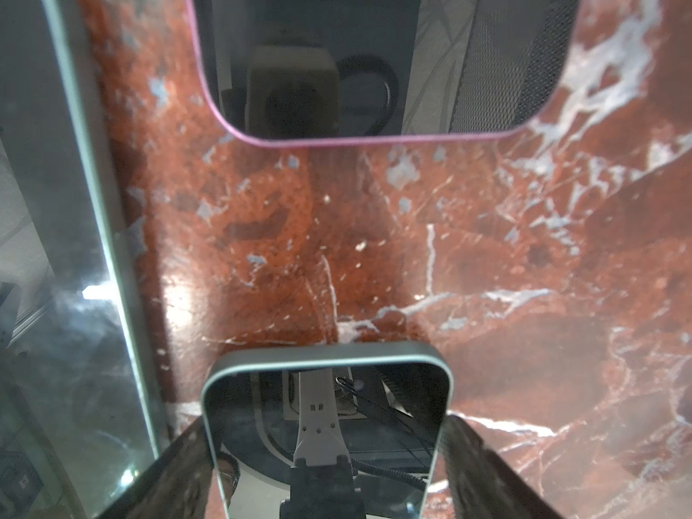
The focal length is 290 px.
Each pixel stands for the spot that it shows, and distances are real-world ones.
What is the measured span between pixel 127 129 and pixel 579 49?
3.90 inches

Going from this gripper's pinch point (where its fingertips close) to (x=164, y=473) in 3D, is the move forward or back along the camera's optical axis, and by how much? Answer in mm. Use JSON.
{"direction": "back", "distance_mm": 29}

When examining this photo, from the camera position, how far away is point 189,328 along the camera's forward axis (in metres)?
0.078

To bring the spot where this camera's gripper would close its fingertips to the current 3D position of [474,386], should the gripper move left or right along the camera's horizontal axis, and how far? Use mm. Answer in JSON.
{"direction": "right", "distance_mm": 51}

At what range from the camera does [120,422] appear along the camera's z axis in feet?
0.253

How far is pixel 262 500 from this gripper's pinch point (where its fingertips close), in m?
0.032

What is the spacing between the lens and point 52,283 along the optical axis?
0.192 ft

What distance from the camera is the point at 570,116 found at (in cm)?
7.4

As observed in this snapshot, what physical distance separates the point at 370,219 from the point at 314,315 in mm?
30

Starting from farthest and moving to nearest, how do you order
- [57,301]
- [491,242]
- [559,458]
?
[559,458] > [491,242] > [57,301]

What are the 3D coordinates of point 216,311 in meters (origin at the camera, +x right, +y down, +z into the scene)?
(-0.036, 0.013, 0.077)

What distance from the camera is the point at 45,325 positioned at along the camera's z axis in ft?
0.203

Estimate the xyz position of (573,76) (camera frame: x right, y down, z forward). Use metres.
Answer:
(0.051, -0.039, 0.070)

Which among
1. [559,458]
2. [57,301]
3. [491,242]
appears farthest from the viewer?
[559,458]

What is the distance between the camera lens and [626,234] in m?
0.090

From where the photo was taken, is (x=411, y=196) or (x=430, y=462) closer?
(x=411, y=196)

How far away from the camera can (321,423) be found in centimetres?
8.6

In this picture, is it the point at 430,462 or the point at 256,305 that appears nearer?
the point at 256,305

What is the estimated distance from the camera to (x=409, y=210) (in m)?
0.076

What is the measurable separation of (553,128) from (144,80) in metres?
0.092

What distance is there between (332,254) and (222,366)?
4.1cm

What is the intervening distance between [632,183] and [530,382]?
0.066 metres

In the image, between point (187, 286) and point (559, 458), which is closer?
point (187, 286)

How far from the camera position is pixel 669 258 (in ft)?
0.315

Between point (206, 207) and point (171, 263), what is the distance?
17 mm

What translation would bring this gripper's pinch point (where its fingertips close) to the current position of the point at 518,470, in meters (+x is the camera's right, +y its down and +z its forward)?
(0.080, 0.033, 0.035)

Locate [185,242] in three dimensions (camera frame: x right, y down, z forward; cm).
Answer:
(-4.0, -0.4, 6.9)
